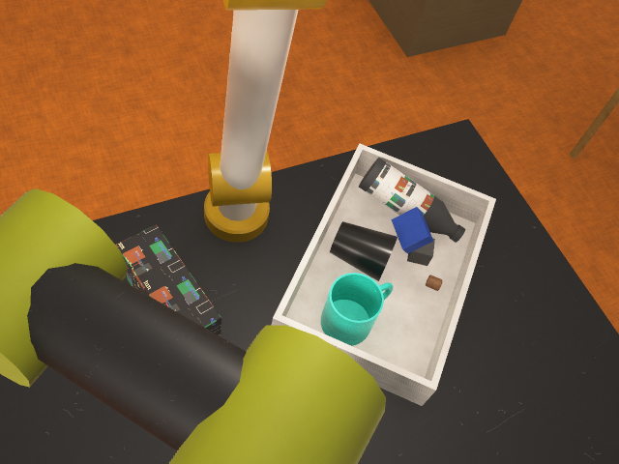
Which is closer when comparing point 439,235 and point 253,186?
point 253,186

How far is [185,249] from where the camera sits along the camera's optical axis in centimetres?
110.6

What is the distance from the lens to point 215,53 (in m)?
2.325

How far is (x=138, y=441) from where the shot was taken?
93.4 cm

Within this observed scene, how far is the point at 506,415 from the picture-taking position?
1028 mm

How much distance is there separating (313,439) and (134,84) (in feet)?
6.513

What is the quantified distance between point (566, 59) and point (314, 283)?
191.9 cm

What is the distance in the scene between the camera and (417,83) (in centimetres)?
238.1

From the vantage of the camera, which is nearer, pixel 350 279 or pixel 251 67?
pixel 251 67

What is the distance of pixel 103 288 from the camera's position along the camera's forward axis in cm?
48.5

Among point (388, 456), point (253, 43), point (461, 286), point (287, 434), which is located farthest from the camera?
point (461, 286)

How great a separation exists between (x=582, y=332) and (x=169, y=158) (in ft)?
4.461

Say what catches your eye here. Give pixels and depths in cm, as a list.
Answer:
- bottle [408, 198]: 113.5 cm
- cup [364, 248]: 106.8 cm

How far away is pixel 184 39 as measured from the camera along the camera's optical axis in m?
2.342

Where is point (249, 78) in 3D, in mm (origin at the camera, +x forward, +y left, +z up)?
(744, 68, 173)

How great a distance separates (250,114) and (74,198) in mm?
1281

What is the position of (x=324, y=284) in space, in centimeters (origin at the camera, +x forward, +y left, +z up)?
(110.3, -2.5, -8.8)

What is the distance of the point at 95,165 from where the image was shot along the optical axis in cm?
200.6
